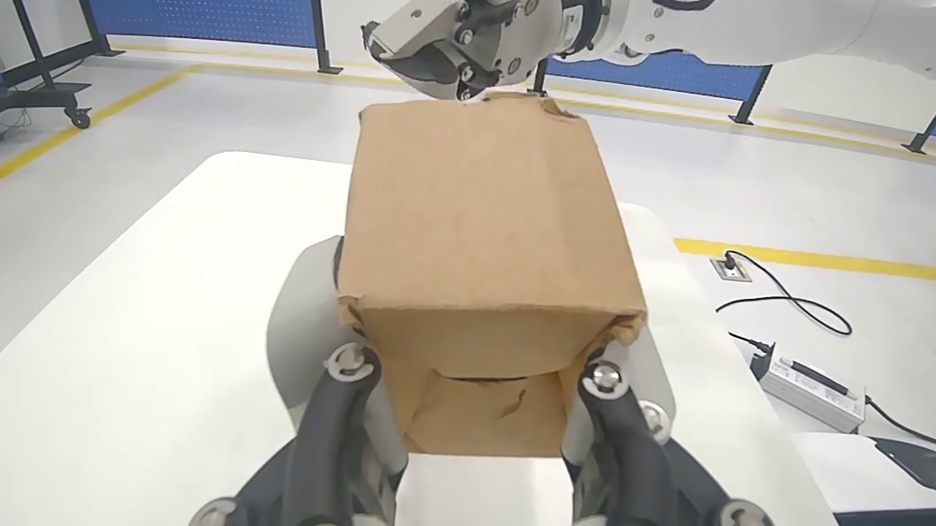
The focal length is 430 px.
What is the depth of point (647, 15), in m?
0.286
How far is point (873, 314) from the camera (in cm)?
144.0
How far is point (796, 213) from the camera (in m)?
1.966
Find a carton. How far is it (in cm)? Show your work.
Pixel: (482, 218)
Endpoints: (338, 274), (636, 274)
Apparent span = 636 - 338 = 298 px
True span ≈ 6.9 cm
Distance = focal length * true span / apparent span = 430 * 6.9 / 298 = 10.0 cm
